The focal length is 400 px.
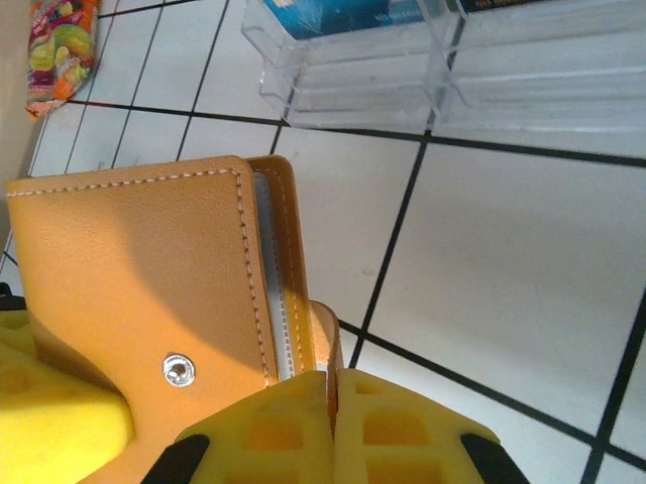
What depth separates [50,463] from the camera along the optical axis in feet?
0.320

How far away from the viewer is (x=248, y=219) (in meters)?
0.090

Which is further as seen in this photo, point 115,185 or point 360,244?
point 360,244

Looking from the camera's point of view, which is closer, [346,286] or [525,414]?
[525,414]

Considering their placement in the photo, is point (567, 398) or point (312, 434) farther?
point (567, 398)

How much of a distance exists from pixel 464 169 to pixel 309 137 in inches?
3.79

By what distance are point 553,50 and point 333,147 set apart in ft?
0.365

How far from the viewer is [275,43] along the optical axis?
0.873 feet

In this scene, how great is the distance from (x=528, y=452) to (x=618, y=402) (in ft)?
0.118

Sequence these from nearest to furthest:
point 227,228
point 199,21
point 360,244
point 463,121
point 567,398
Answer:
point 227,228, point 567,398, point 463,121, point 360,244, point 199,21

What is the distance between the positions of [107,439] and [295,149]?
7.05 inches

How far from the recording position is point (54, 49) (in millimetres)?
425

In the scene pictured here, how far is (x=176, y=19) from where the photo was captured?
348 mm

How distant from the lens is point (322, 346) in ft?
0.364

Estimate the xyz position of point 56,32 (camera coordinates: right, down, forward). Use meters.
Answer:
(-0.284, -0.228, 0.421)

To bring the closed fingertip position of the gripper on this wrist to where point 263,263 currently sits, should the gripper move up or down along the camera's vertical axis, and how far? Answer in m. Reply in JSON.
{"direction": "up", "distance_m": 0.030}

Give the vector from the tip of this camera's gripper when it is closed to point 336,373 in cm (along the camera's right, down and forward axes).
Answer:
(0.1, -0.7, -0.8)

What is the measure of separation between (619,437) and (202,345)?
14.1cm

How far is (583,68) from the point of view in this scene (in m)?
0.156

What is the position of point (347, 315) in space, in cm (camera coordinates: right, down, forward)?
(1.3, 3.5, 20.1)

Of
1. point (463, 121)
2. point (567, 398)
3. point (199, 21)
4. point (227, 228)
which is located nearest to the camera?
point (227, 228)

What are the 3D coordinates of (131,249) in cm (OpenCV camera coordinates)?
(-4.6, 0.1, 9.6)

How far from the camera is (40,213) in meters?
0.099

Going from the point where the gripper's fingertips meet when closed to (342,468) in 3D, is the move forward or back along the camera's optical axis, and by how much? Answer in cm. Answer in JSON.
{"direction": "back", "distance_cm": 3.8}

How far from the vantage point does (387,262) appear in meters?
0.194

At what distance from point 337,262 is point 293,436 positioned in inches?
5.61

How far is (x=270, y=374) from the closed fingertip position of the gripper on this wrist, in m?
0.015
